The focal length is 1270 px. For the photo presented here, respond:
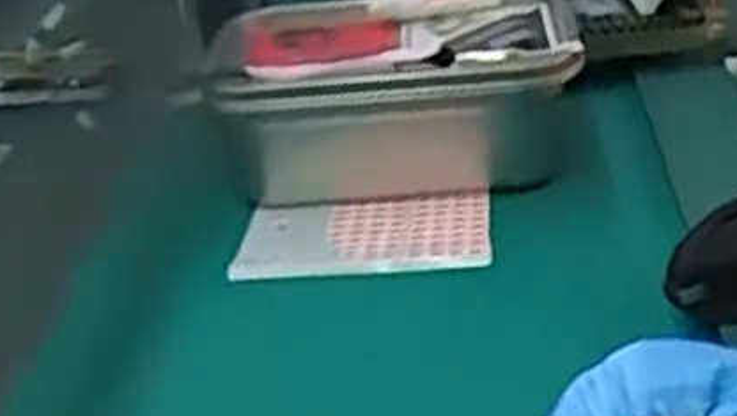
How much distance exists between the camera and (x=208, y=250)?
835mm

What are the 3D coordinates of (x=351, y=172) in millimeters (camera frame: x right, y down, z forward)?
(-11, -23, 819)

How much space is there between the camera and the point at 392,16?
0.89 meters

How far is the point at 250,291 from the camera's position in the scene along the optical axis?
73.3cm

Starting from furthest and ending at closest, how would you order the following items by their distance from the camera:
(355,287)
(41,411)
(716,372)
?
(355,287) > (41,411) > (716,372)

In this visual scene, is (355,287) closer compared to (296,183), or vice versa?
(355,287)

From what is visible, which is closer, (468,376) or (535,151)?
(468,376)

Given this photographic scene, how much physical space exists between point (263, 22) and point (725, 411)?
0.65 meters

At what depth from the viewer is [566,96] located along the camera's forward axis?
887mm

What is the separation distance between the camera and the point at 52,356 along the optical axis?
672 mm

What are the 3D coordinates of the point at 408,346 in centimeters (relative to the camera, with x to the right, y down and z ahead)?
(2.3, 8.0, 73.6)

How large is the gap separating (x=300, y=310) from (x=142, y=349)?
0.302 ft

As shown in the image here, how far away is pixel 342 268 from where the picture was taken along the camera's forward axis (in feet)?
2.50

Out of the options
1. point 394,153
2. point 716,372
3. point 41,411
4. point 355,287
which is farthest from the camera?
point 394,153

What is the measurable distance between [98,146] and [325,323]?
27.1 centimetres

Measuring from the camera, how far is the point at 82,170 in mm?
886

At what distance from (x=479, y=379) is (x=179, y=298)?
18.4 centimetres

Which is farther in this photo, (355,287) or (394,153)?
(394,153)

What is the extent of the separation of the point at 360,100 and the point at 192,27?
0.33m

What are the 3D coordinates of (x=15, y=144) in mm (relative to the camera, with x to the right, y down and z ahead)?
(-254, -46, 931)

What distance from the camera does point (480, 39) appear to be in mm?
849

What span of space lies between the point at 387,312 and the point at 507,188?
14.7cm

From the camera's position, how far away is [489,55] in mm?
820
